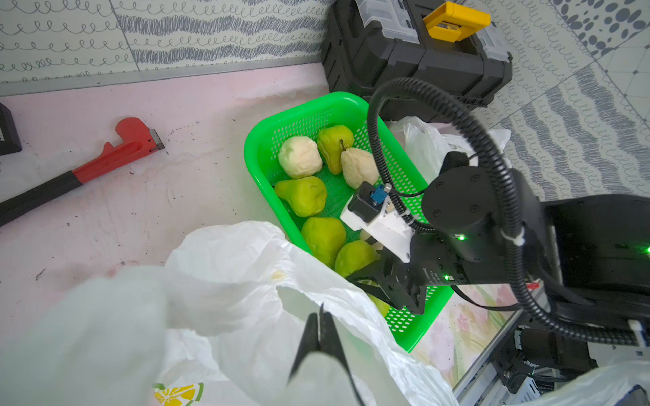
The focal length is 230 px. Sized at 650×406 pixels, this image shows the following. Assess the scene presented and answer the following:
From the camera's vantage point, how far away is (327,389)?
0.060 meters

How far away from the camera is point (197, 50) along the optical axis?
1.437ft

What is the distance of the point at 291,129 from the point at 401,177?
0.726ft

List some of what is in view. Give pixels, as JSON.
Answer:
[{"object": "lemon-print bag", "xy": [246, 267]}]

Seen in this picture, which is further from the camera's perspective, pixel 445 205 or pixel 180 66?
pixel 180 66

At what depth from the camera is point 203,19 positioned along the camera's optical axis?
15.53 inches

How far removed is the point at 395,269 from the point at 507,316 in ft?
1.506

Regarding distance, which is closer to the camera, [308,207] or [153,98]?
[308,207]

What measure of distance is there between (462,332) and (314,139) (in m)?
0.471

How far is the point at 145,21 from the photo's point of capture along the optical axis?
14.12 inches

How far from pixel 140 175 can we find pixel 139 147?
4.0 centimetres

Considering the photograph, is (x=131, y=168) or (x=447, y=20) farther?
(x=447, y=20)

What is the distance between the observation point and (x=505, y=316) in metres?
0.509

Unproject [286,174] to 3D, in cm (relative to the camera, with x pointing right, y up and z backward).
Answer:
(-6.4, 4.2, -43.5)

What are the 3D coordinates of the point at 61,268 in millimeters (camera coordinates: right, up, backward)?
(-330, -85, -290)

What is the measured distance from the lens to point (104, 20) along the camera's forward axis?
1.098 feet

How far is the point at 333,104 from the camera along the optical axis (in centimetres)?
41.8

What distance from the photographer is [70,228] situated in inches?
12.03
